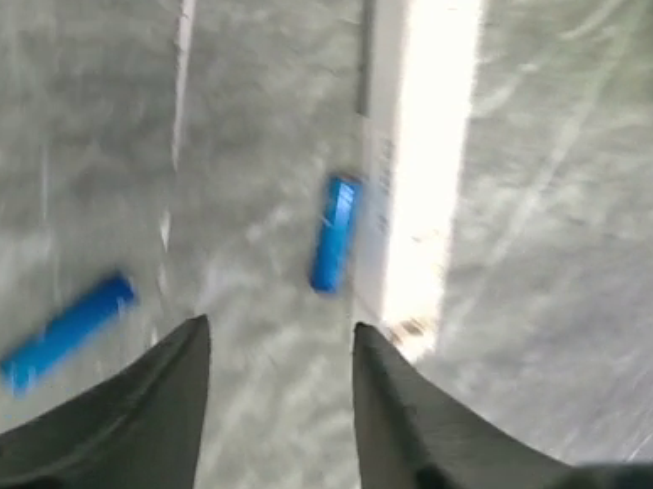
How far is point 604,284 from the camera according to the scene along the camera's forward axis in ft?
1.313

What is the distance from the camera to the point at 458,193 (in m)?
0.274

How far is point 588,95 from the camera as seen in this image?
30.0 cm

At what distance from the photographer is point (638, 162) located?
0.357m

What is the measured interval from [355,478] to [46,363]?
19.1 cm

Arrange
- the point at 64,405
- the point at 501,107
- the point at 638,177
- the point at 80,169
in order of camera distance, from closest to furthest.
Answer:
1. the point at 64,405
2. the point at 80,169
3. the point at 501,107
4. the point at 638,177

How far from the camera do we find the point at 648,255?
421mm

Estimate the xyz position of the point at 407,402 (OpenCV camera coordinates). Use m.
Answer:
(0.012, 0.023, 0.096)

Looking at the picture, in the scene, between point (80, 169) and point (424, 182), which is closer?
point (80, 169)

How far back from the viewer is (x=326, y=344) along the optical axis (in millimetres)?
266

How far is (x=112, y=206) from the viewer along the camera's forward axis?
0.599ft

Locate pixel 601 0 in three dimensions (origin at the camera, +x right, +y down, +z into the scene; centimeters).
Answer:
(11.3, -10.0, 27.5)

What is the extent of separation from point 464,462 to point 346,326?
195 mm

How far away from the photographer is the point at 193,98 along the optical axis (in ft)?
0.601

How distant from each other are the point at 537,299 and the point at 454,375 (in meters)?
0.063

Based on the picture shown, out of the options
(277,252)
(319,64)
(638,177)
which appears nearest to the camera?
(319,64)

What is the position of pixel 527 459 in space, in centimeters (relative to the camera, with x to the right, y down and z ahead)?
(2.3, 2.5, 7.6)

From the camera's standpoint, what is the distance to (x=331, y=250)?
0.233 m

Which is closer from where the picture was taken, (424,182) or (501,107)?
(424,182)

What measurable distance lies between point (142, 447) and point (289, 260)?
0.147 meters

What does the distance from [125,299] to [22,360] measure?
32mm
